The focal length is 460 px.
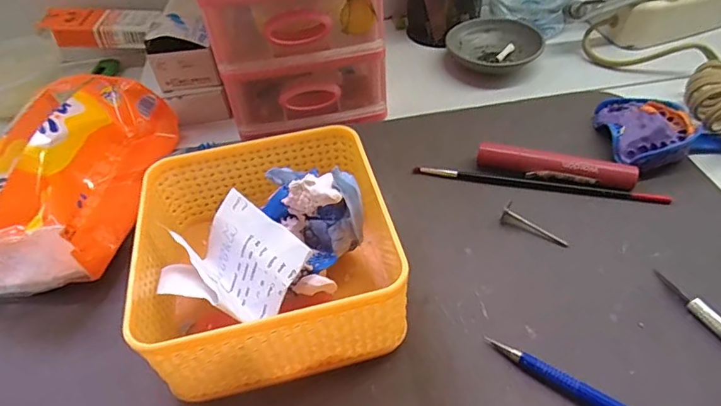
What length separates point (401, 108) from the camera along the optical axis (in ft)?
1.531

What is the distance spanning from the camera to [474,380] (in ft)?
0.788

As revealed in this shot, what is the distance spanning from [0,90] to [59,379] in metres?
0.322

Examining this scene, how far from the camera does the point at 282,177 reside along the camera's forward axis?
0.945 ft

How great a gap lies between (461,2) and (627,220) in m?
0.280

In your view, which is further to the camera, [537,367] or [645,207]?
[645,207]

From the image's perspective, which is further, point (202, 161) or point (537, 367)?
point (202, 161)

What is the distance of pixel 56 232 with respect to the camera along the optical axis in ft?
0.860

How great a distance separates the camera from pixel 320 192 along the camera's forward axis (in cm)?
24.2

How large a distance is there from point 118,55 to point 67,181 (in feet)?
0.836

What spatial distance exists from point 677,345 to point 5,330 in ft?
1.257

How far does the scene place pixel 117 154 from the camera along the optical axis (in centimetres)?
34.4

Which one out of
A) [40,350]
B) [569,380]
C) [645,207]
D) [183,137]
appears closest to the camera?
[569,380]

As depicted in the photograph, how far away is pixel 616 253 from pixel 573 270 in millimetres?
31

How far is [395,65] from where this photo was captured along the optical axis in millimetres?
473

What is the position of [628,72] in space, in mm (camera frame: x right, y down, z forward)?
(249, -121, 429)

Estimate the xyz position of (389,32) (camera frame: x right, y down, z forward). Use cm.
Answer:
(3.3, -19.2, 52.2)

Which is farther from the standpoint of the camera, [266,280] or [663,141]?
[663,141]

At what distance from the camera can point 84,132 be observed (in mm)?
317

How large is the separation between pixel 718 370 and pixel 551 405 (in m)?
0.089

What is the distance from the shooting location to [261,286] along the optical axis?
0.251 metres

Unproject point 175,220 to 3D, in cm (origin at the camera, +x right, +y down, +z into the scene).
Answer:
(-12.2, 1.1, 30.5)

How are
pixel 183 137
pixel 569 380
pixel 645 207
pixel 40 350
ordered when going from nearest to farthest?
pixel 569 380, pixel 40 350, pixel 645 207, pixel 183 137
